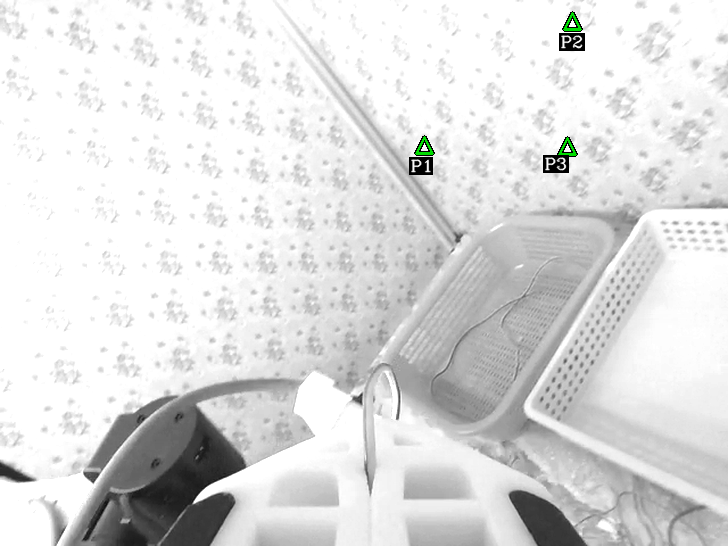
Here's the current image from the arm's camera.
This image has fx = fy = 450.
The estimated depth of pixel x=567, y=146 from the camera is 671 mm.
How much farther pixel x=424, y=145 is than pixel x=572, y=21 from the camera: 366 mm.
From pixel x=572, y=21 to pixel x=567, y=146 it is 193 mm.
